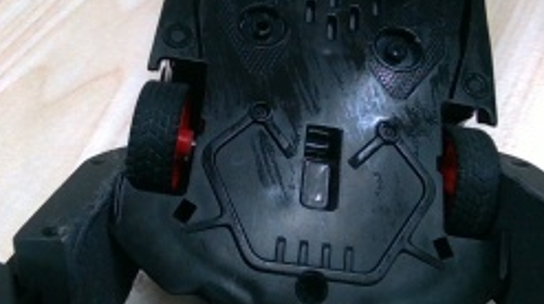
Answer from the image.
[request] what length is the wheel at (161, 144)
Use inches.
[reply] 0.7 inches
[request] What distance separates the wheel at (161, 144) from the camera?
A. 1.7 inches
B. 0.9 inches
C. 2.9 inches
[reply] C
